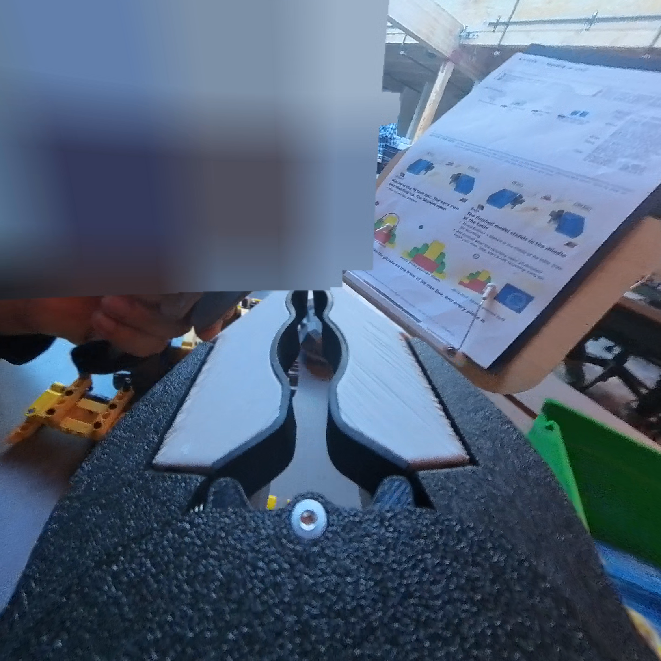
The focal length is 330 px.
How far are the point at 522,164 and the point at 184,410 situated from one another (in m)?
0.481

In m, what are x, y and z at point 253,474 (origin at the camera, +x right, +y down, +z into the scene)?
(-0.016, 0.030, 0.070)

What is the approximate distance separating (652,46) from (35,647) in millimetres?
7042

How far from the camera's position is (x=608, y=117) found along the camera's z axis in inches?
15.59

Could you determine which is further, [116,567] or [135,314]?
[135,314]

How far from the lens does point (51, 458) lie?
21.8 cm

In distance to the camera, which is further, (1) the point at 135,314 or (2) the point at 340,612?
(1) the point at 135,314

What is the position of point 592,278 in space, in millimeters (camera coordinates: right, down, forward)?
(261, -54, 342)

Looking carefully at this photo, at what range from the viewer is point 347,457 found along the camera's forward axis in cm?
7.4

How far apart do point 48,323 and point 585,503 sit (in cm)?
43.7

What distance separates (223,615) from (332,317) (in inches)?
3.00

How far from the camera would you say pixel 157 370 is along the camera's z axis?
0.803ft

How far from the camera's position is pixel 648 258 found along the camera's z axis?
326 millimetres

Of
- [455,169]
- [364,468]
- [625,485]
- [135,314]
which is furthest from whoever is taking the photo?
[455,169]

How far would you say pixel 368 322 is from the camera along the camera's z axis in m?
0.105

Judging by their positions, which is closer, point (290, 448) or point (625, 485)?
point (290, 448)

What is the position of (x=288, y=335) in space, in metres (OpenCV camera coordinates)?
(-0.013, 0.001, 0.102)

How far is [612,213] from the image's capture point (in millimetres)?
345

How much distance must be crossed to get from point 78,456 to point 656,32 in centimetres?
712.2

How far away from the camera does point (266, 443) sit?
0.227 ft

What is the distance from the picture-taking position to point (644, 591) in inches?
10.33

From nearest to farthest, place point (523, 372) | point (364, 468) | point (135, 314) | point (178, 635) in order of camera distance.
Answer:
point (178, 635)
point (364, 468)
point (135, 314)
point (523, 372)

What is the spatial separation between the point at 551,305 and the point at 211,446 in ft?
1.265
